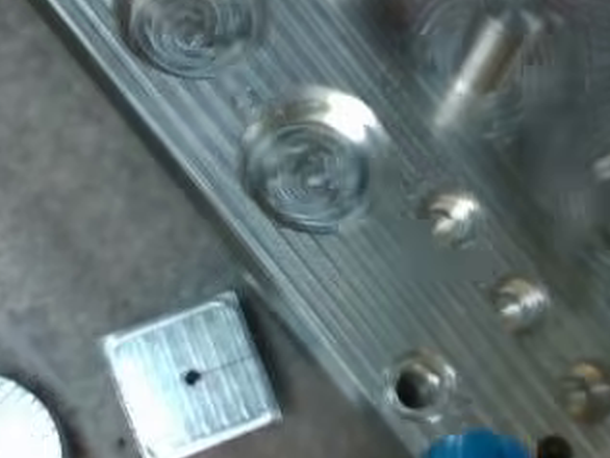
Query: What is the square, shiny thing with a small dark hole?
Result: A square metal block
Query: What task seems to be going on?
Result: Possibly handling or placing metal parts
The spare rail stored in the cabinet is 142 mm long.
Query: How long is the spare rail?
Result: The spare rail is 142 mm long.
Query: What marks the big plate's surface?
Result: It has fine parallel lines running along it.
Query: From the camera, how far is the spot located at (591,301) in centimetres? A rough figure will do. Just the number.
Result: 32
